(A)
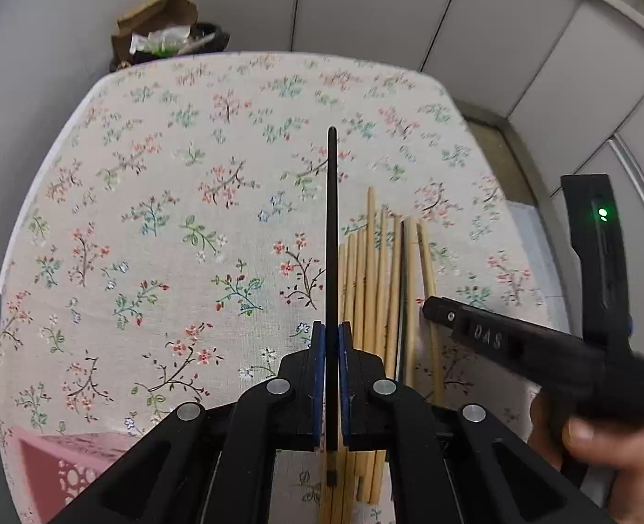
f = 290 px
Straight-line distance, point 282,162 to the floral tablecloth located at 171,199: 109 mm.
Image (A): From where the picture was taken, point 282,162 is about 259 mm away.
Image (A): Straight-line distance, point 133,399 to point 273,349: 117 mm.
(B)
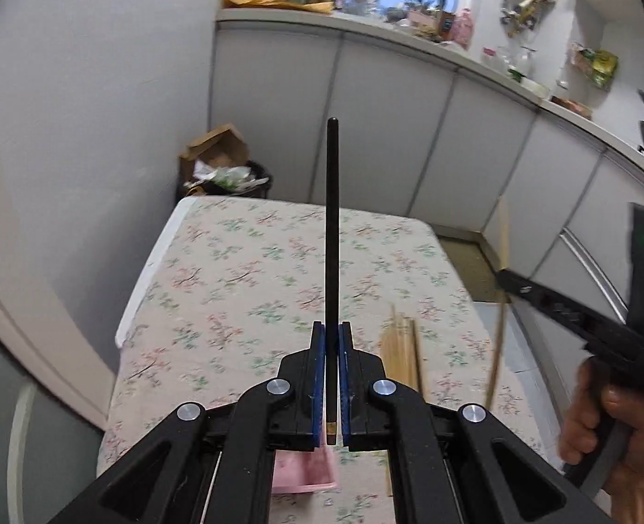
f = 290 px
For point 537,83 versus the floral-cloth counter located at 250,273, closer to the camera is the floral-cloth counter located at 250,273.
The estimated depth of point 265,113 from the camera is 853 mm.
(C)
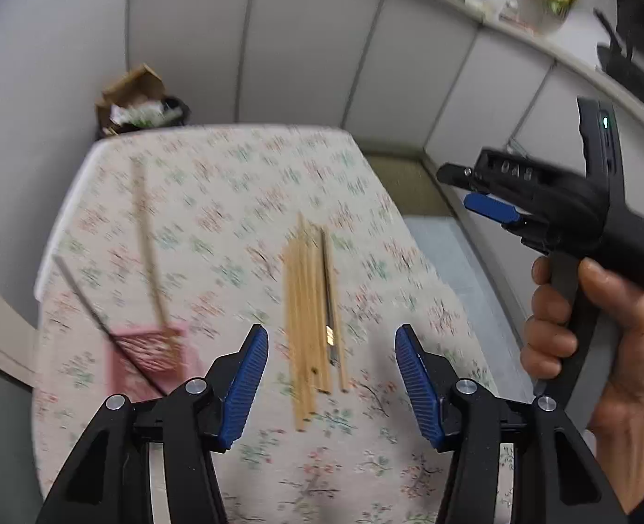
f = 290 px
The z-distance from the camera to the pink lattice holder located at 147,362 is 207 mm.
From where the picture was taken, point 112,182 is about 386 mm away.
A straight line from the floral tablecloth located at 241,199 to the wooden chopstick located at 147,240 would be 158 mm long.
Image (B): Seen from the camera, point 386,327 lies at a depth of 429 mm.
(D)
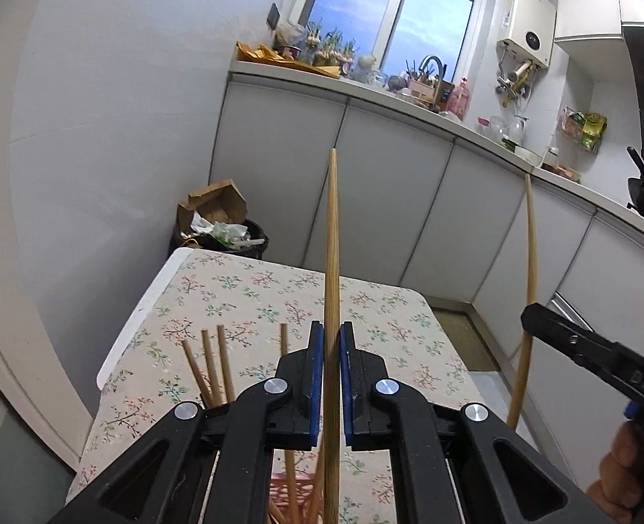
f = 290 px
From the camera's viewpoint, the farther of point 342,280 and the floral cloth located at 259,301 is point 342,280.
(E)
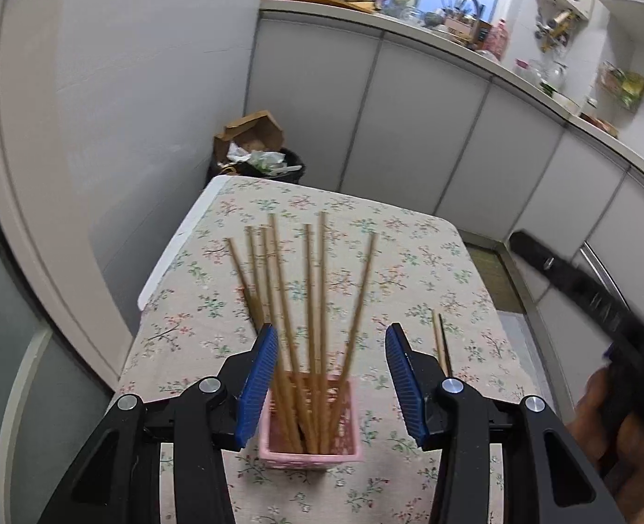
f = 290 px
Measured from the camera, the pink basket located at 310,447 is 204 mm away.
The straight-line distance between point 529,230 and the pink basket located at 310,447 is 1206 mm.
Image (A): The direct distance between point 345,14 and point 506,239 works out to 722 mm.
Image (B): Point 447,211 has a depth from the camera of 1123 mm.
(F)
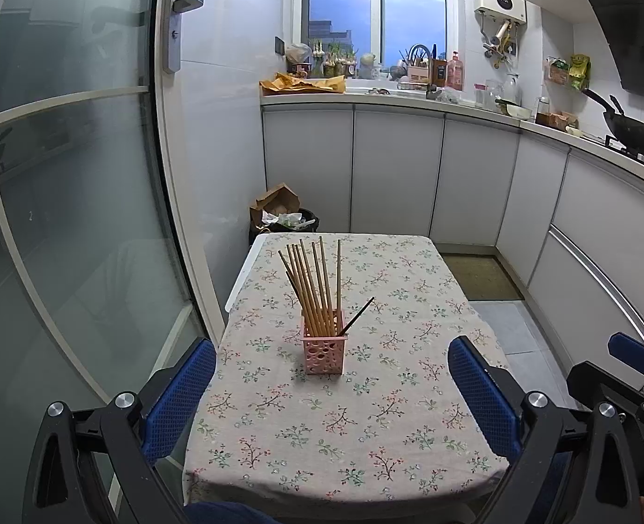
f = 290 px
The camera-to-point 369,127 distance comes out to 1124 mm.
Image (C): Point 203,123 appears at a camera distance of 882 mm.
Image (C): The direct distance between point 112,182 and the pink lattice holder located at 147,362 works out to 355 mm.
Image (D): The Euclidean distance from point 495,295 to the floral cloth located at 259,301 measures 1022 mm.
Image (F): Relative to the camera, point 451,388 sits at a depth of 455 mm.
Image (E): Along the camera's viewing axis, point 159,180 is 512 mm out.
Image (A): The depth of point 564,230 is 612 mm.
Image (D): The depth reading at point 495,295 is 1063 mm.
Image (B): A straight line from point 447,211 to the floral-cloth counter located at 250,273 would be 957 mm long.
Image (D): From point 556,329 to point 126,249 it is 657 mm.
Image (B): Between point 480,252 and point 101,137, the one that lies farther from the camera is point 480,252.
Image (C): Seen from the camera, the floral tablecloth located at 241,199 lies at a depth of 430 mm.
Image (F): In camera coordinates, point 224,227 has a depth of 897 mm.
